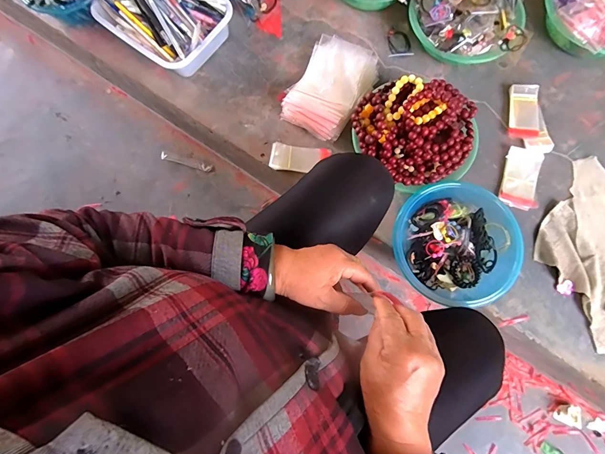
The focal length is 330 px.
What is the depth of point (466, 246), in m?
0.591
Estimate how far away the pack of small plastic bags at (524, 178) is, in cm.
68.6
